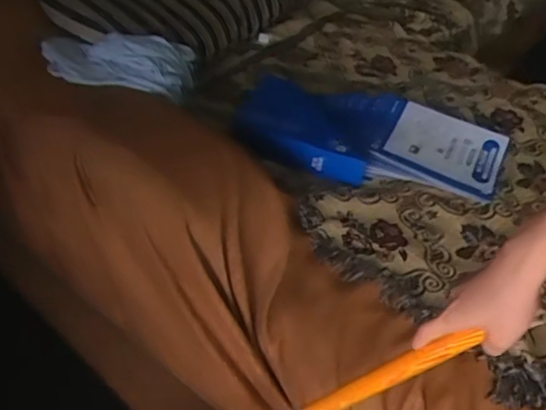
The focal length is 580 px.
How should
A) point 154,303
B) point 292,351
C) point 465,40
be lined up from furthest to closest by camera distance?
point 465,40, point 154,303, point 292,351

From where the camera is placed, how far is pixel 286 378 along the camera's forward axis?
0.883 metres

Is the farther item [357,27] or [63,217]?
[357,27]

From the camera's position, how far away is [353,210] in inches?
44.24

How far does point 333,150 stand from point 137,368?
581mm

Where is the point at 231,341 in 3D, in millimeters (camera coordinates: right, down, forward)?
(-67, 222, 943)

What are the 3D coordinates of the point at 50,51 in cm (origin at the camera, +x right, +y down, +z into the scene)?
(-42.9, -29.6, 111.8)

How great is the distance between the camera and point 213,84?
124.8 centimetres

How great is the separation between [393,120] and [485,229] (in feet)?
1.092

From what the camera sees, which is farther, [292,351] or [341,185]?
[341,185]

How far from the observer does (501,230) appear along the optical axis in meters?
1.151

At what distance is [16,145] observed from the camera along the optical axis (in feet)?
3.914

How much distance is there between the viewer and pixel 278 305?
0.966 metres

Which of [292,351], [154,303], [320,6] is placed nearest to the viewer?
[292,351]

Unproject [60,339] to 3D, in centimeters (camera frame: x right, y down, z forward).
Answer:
(-46.5, 29.4, 127.1)

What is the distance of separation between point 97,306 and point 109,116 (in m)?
0.391

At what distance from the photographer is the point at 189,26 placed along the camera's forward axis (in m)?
1.363

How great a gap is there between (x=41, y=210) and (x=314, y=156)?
1.907ft

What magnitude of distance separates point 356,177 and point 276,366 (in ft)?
1.469

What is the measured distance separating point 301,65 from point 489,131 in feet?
1.567

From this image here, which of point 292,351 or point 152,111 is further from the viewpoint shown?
point 152,111

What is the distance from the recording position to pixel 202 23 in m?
1.392

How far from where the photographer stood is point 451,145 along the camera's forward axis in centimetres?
129.4
